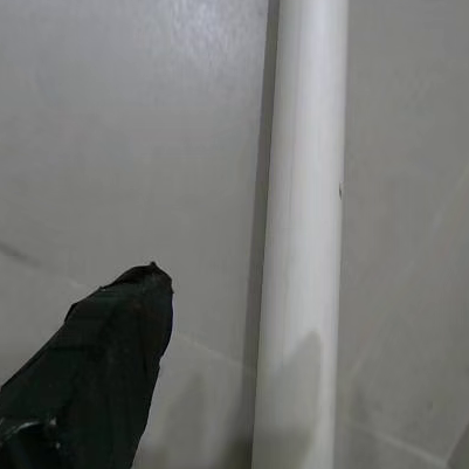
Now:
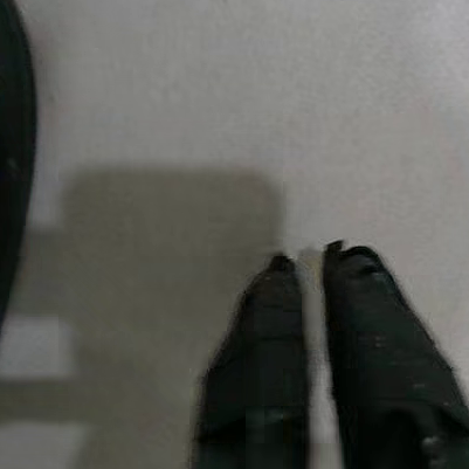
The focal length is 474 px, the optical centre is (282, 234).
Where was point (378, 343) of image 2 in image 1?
on the gripper
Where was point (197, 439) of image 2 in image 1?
on the gripper
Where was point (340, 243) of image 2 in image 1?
on the gripper
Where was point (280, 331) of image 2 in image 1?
on the gripper
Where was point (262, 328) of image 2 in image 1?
on the gripper
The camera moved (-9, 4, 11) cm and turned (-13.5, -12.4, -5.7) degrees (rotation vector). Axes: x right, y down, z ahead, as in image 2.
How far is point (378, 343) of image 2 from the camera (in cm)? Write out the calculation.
In image 1: it moves with the camera, so can't triangulate
Depth by eye ≈ 6.8 cm
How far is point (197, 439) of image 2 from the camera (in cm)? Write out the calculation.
In image 1: it moves with the camera, so can't triangulate
Depth by eye ≈ 6.1 cm
